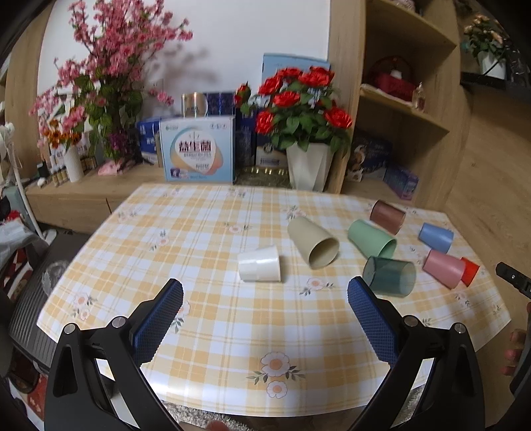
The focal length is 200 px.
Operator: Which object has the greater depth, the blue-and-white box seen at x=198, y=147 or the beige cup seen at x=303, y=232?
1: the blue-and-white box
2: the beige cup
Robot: 1: the blue-and-white box
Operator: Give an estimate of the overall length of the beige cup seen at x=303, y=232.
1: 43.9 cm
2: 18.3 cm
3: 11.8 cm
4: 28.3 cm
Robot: 3: 11.8 cm
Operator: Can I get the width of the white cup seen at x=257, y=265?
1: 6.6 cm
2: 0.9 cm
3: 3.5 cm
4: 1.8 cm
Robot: 1: 6.6 cm
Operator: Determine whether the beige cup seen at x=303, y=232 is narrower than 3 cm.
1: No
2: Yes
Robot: 1: No
